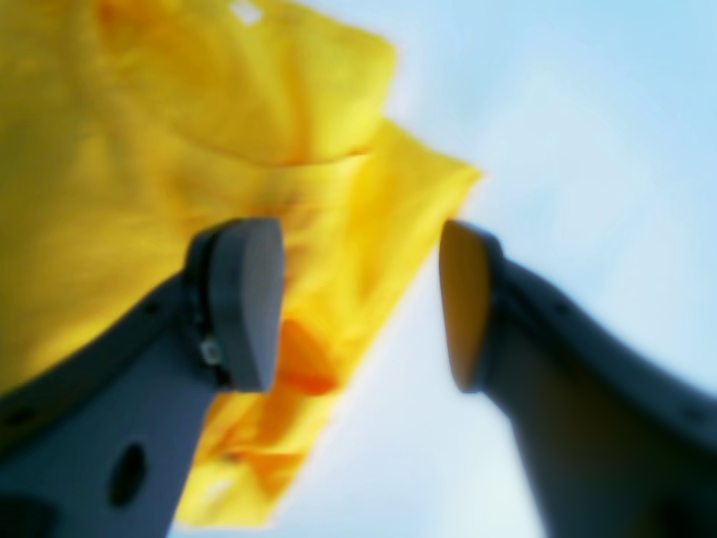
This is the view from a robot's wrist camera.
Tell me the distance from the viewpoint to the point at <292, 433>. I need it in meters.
0.195 metres
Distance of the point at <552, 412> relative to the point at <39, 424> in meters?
0.077 metres
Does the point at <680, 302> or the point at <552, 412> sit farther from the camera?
the point at <680, 302>
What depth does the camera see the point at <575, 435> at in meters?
0.065 metres
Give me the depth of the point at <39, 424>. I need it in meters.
0.052 metres
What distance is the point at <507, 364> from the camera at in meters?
0.084 metres
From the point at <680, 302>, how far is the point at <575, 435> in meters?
0.201 metres
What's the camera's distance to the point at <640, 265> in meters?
0.214 metres
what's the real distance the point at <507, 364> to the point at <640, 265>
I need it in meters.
0.176 metres
